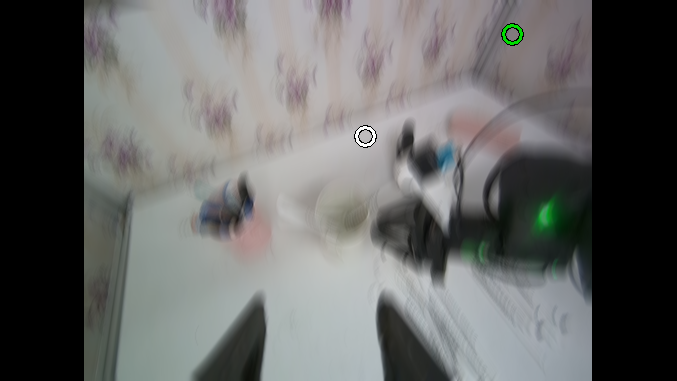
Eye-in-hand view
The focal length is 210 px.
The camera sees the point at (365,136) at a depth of 0.631 m.
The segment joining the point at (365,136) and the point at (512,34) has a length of 0.553 m.
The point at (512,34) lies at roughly 0.689 m from the camera.
